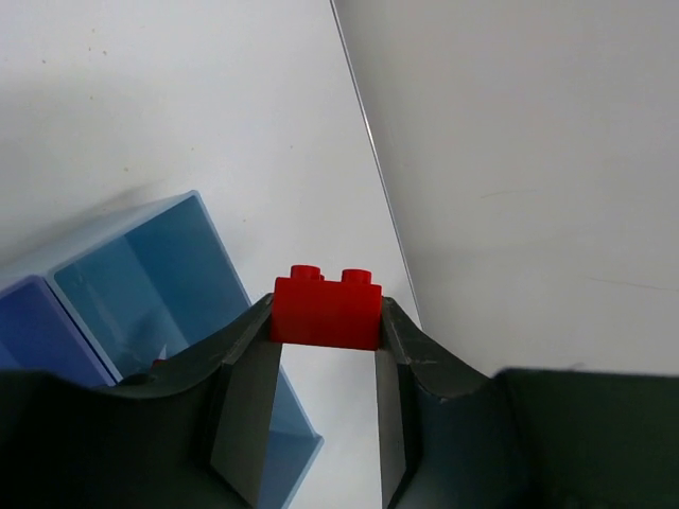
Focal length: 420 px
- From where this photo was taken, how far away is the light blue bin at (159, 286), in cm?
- about 24.3 centimetres
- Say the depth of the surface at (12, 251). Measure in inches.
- about 7.4 inches
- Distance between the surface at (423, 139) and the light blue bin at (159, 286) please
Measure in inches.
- about 15.8 inches
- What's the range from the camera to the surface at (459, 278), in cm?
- about 60.4 centimetres
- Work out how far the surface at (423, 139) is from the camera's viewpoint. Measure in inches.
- about 21.2 inches
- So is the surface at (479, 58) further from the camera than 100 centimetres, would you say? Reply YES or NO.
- NO
